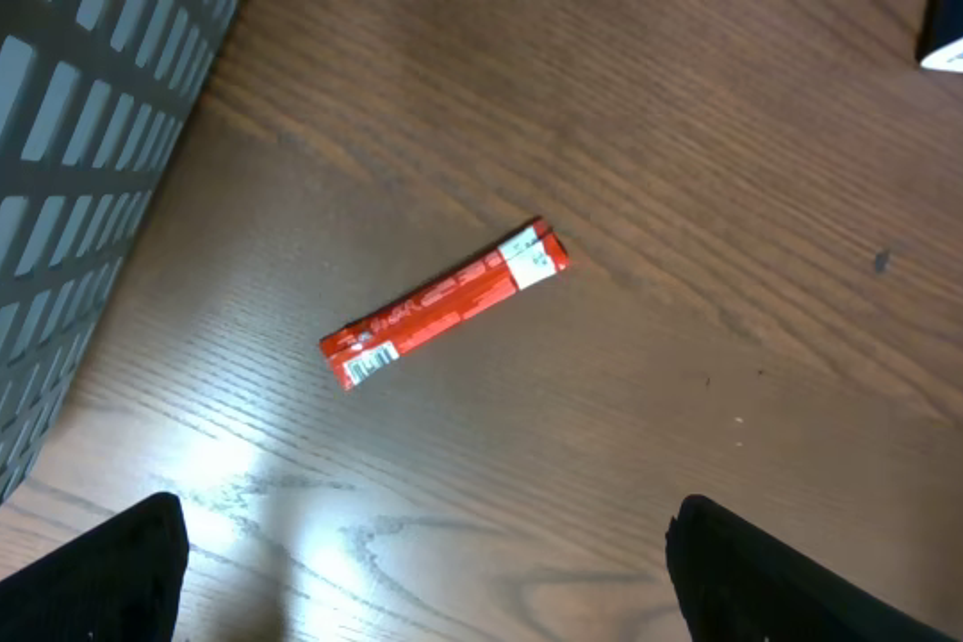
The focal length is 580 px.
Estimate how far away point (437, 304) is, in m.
0.353
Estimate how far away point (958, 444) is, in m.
0.422
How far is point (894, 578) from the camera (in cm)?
43.7
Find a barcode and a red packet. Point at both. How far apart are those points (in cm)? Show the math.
Barcode: pixel (380, 355), depth ≈ 35.7 cm
Red packet: pixel (528, 257), depth ≈ 35.4 cm
Gap in the image plane ≈ 10.8 cm
Depth gap = 35.7 - 35.4 = 0.3 cm
Straight-line distance = sqrt(gap in the image plane^2 + depth gap^2) = sqrt(10.8^2 + 0.3^2) = 10.8 cm
